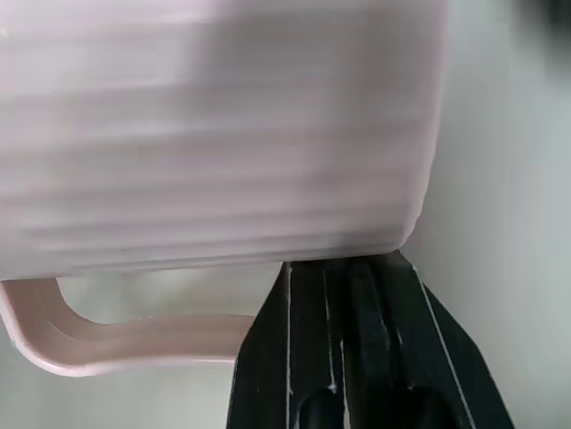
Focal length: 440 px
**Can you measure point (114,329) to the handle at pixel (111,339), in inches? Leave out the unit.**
0.1

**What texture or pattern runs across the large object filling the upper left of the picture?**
horizontal ridges

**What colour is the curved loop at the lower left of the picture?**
pale pink

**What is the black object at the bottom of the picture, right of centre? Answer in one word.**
gripper

